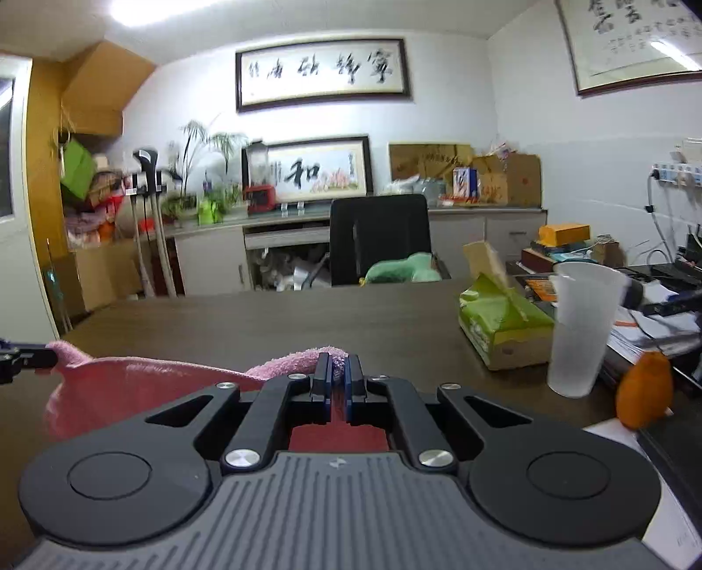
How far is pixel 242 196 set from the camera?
181.3cm

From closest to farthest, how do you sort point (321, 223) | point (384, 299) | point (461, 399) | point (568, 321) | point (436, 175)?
point (461, 399)
point (568, 321)
point (384, 299)
point (321, 223)
point (436, 175)

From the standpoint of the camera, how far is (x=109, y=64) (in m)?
1.31

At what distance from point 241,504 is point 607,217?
5.102ft

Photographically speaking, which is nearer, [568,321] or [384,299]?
[568,321]

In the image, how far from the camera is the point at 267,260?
1.69m

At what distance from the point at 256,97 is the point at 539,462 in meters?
2.35

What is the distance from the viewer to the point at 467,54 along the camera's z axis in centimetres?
175.6

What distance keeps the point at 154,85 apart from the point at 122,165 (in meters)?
0.68

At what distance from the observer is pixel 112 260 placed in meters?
1.48

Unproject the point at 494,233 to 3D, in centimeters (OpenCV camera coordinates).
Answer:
(80.7, -28.0, 157.4)

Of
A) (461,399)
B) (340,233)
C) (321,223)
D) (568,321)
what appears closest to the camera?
(461,399)

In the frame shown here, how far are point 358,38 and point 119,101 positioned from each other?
6.000ft

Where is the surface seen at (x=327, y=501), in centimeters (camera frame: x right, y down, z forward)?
(-0.2, 3.6, 4.7)

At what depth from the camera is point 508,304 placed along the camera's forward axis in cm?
35.7

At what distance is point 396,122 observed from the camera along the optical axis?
1954 mm

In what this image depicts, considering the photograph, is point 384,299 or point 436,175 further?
point 436,175

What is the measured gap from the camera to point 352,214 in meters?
1.41

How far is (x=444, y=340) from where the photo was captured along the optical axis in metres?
0.43

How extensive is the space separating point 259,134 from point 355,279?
4.239ft

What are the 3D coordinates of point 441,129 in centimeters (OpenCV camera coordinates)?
(67.6, -106.5, 195.4)

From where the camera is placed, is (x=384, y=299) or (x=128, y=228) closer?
(x=384, y=299)

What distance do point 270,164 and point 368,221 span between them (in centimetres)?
101.3
